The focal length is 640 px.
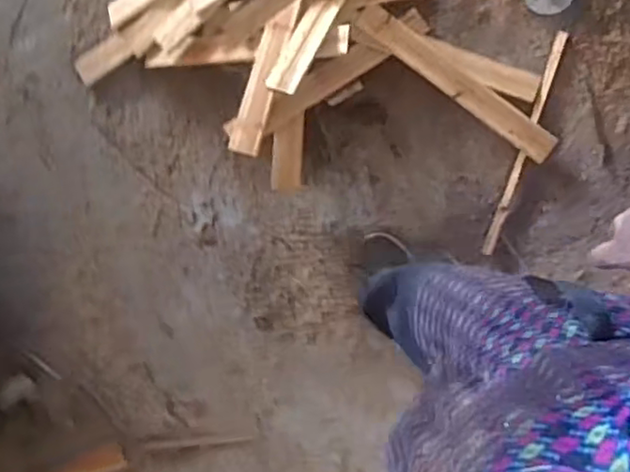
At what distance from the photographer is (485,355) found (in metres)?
0.61

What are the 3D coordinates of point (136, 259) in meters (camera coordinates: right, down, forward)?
(-0.410, 0.048, 1.503)

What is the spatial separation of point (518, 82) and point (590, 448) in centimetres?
121.5

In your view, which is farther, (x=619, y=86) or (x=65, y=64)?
(x=65, y=64)

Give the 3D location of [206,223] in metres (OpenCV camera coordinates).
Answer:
(-0.249, -0.034, 1.486)

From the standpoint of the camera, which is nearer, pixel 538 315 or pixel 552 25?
pixel 538 315

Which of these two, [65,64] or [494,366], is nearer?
[494,366]

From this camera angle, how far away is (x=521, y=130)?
4.435 ft

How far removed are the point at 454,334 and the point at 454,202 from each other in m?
0.70

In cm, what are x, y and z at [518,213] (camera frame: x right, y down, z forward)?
(43.9, -5.3, 136.9)

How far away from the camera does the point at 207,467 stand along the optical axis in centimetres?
147.5

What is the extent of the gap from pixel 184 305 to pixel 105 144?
424mm

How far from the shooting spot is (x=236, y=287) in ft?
4.85

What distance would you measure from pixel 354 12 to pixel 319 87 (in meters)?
0.18

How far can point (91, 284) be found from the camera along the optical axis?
4.913 ft

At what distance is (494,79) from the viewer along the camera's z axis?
4.496ft

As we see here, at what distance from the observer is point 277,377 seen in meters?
1.45

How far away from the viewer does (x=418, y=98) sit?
139.8 centimetres

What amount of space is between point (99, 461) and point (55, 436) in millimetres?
109

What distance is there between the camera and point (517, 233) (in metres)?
1.38

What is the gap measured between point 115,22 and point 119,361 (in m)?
0.78

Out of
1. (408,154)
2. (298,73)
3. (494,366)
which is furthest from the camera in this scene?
(408,154)

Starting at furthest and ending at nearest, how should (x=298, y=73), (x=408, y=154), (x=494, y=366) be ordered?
(x=408, y=154), (x=298, y=73), (x=494, y=366)
